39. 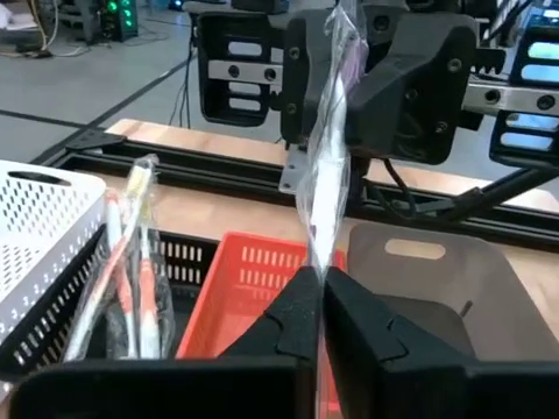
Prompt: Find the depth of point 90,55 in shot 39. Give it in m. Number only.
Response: 3.81

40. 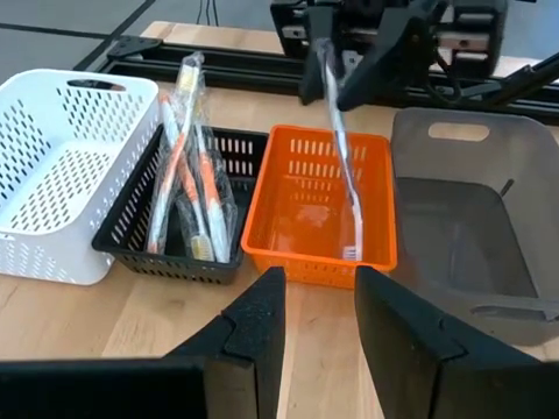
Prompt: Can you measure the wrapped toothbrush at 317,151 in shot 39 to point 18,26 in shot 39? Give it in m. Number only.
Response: 4.61

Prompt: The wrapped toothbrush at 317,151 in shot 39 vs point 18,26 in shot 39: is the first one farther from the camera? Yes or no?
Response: No

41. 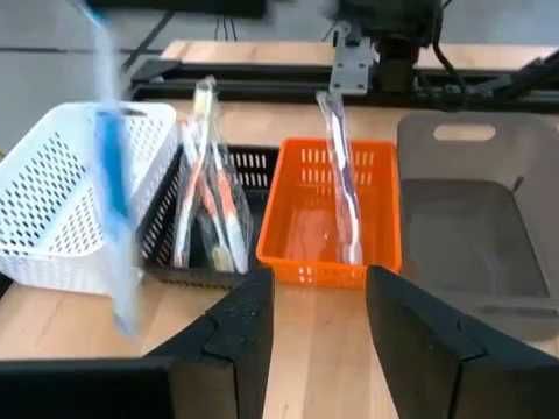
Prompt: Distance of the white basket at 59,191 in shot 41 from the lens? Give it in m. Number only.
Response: 0.42

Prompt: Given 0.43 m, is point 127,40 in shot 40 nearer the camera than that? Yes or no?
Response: No

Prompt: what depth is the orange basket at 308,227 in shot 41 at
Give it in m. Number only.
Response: 0.38

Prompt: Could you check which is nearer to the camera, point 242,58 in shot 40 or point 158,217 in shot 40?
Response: point 158,217 in shot 40

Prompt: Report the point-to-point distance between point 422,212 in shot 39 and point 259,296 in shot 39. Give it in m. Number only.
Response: 0.24

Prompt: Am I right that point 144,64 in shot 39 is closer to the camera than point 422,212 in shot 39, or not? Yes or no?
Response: No

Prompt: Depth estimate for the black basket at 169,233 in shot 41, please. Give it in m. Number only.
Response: 0.37

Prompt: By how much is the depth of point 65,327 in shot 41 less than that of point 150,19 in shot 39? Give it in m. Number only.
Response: 4.58

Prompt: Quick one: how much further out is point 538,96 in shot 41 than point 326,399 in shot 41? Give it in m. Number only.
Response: 0.19

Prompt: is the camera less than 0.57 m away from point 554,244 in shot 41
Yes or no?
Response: Yes

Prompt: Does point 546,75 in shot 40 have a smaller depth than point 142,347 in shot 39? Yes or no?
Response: No

